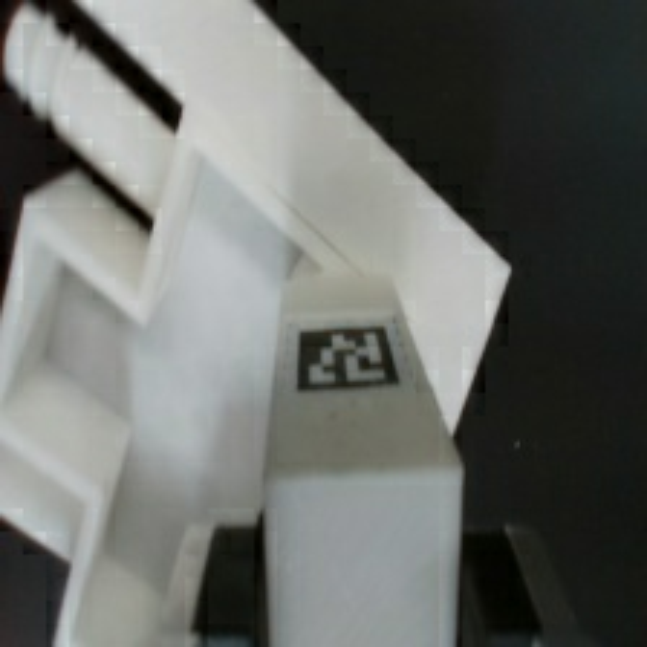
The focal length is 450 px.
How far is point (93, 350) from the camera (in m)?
0.154
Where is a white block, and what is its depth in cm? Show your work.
Position in the image: (365, 478)
Endpoints: (267, 462), (460, 462)
Size in pixels = 460 - 267 = 193 px
Actual size ≈ 2.9 cm
Distance from the camera = focal length · actual size / size in pixels = 450 · 2.9 / 193 = 6.8 cm
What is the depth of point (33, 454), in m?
0.132
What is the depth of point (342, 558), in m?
0.068
